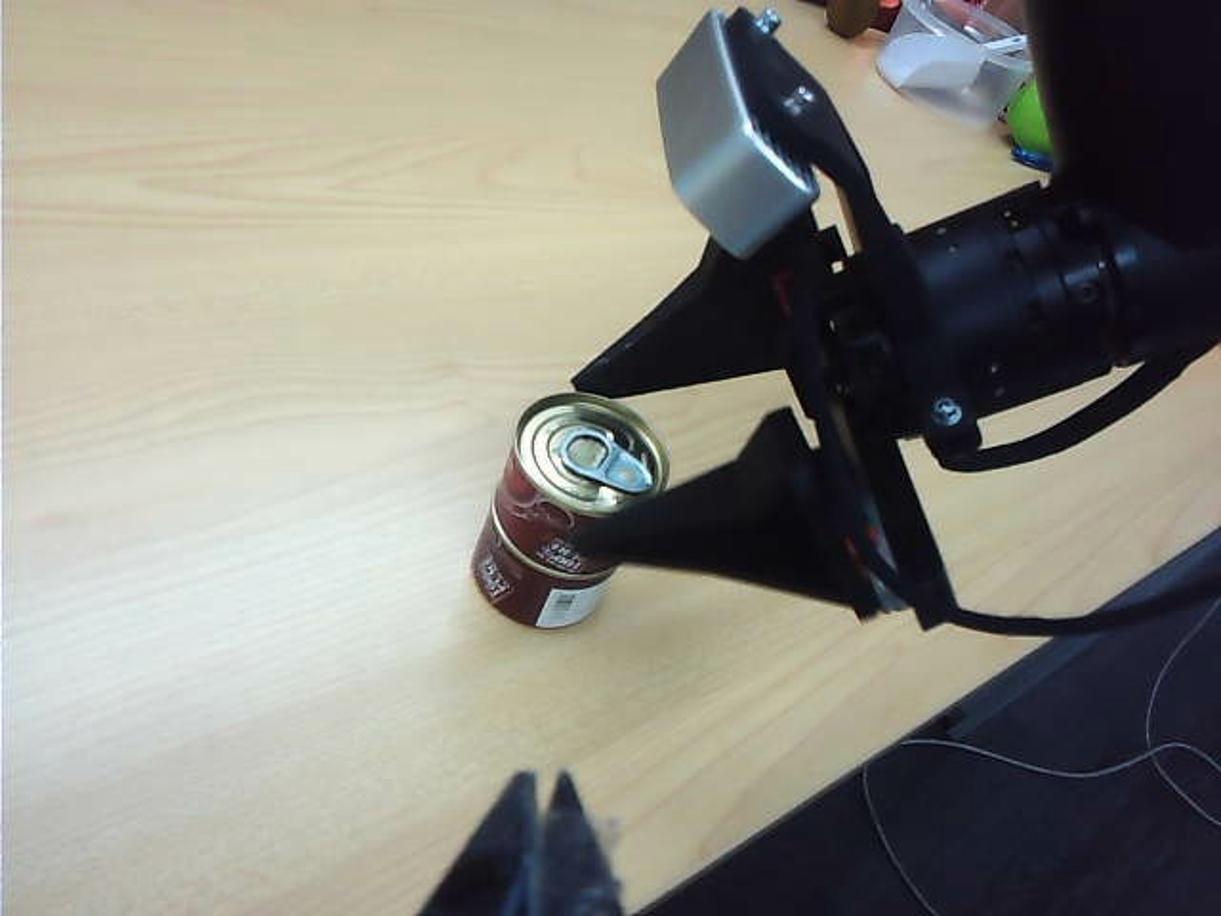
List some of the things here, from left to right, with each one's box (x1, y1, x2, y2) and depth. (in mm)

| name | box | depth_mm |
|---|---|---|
| red tin can | [471, 393, 668, 628] | 285 |
| clear plastic container | [878, 0, 1032, 126] | 922 |
| green ball | [1005, 82, 1053, 156] | 914 |

